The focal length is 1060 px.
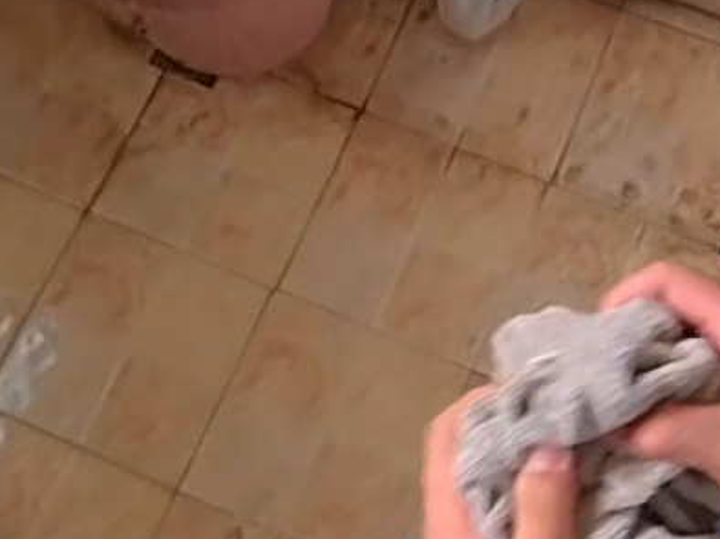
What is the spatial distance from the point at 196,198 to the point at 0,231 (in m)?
0.276

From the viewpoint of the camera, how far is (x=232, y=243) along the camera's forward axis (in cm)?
149.6

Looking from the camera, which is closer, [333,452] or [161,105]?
[333,452]

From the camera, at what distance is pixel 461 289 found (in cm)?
147.6

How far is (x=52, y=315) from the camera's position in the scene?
149.4 cm

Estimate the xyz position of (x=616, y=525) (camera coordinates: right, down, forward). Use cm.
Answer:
(9.5, 9.5, 39.1)

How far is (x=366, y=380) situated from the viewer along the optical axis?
145.4 cm

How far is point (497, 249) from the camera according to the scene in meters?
1.486

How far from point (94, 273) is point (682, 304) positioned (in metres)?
1.187

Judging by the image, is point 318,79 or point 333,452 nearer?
point 333,452

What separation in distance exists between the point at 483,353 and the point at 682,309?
1026mm

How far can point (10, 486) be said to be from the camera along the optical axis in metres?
1.426

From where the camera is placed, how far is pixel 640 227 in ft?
4.838

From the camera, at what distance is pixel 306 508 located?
4.628 feet

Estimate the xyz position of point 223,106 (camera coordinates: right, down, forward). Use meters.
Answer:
(-0.200, -0.240, 1.574)

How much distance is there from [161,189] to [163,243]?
8.4 centimetres

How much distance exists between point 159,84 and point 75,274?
0.307 metres

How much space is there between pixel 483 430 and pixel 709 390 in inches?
3.65

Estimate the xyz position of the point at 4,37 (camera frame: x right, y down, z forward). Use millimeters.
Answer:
(-527, -345, 1602)

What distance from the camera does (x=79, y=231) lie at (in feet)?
5.010
